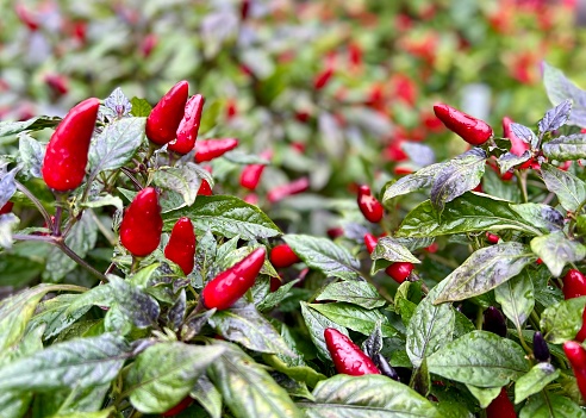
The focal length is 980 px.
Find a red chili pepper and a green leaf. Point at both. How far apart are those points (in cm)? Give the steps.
Red chili pepper: pixel (70, 147), depth ~ 34.3 cm
Green leaf: pixel (465, 218), depth ~ 37.9 cm
Offset across the image ~ 14.6 cm
Depth offset = 37.9 - 34.3 = 3.6 cm
Distance = sqrt(offset across the image**2 + depth offset**2) = sqrt(14.6**2 + 3.6**2) = 15.0 cm
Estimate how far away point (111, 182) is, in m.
0.37
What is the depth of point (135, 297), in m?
0.33
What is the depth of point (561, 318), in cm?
34.3
